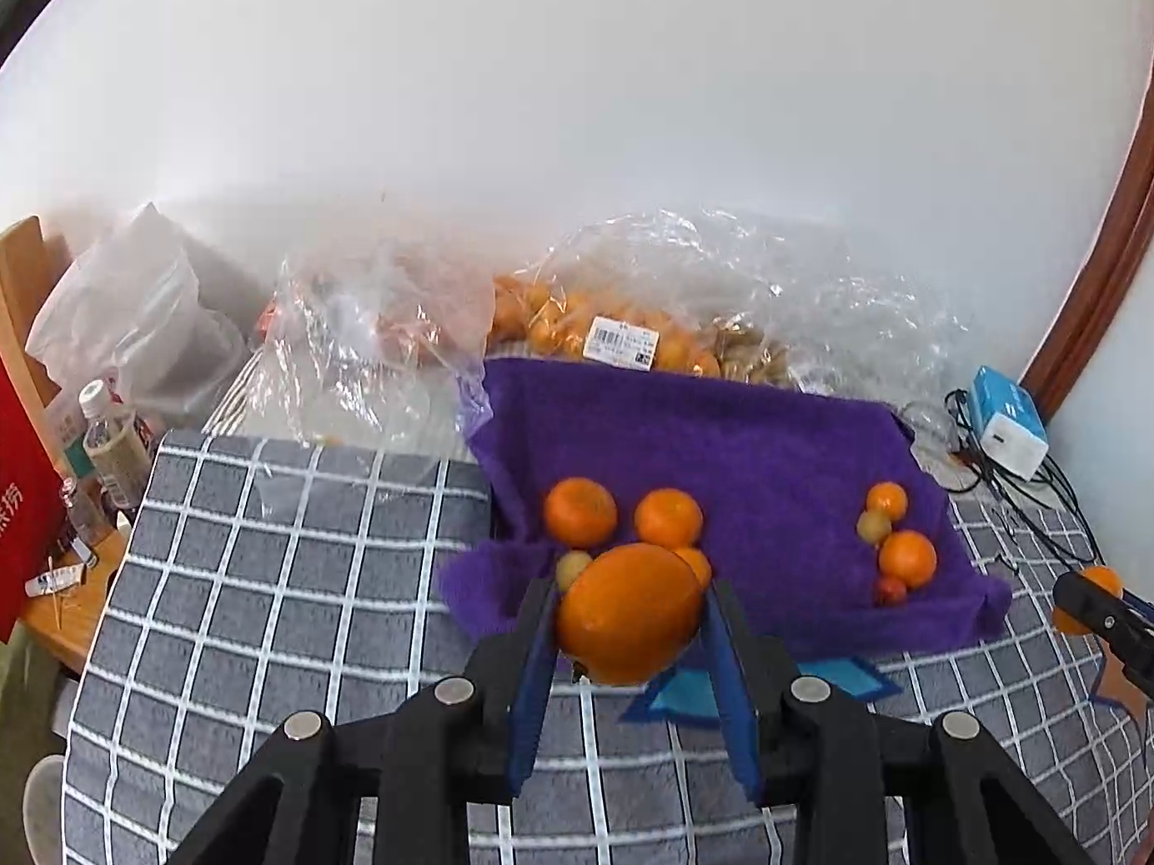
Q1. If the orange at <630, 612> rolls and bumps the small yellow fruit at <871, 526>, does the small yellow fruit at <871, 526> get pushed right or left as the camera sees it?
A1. Right.

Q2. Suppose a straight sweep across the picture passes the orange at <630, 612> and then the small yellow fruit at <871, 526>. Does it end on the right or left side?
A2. Right.

